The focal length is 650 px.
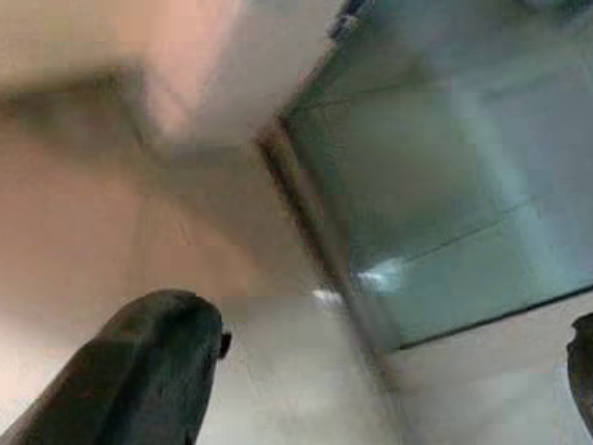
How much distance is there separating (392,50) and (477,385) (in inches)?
18.57

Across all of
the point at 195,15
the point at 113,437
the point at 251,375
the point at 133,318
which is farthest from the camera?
the point at 251,375

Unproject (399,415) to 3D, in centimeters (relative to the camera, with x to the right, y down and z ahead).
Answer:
(14.1, 26.6, 85.7)

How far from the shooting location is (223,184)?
2.830ft

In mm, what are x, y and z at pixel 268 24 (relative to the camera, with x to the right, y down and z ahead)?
(-26, -188, 634)

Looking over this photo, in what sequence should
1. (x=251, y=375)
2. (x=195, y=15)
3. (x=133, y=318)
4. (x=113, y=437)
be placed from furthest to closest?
1. (x=251, y=375)
2. (x=195, y=15)
3. (x=133, y=318)
4. (x=113, y=437)

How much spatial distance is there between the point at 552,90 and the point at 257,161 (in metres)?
0.396

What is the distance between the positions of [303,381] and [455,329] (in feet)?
0.754

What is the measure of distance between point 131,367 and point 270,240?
78.5 centimetres

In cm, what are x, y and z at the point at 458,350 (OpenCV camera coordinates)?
(22.1, 17.6, 85.7)

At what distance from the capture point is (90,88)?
2.803 feet

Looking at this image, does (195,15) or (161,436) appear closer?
(161,436)

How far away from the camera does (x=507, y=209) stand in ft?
2.723

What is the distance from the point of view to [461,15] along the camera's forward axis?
84.5 centimetres

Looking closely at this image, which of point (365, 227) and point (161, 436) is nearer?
point (161, 436)

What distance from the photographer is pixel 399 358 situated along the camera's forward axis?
0.890 meters

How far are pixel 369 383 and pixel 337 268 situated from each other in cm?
16.0

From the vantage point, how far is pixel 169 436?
81mm

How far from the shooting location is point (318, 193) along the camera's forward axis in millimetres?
902

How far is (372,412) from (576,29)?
21.97 inches

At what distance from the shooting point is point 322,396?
81.8 cm

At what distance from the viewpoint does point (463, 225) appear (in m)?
0.860

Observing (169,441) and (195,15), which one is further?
(195,15)
